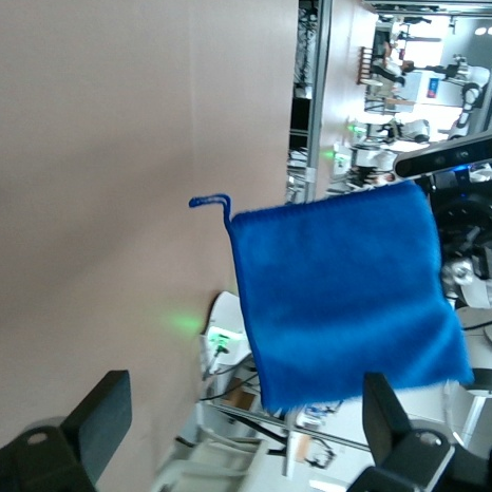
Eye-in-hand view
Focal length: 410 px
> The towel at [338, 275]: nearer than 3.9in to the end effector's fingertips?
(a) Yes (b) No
(b)
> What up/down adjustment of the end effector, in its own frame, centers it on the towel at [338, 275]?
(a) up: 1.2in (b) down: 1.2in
(a)
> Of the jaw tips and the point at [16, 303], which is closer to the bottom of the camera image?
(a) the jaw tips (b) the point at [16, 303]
(a)
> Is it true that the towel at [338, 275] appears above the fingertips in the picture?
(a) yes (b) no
(a)
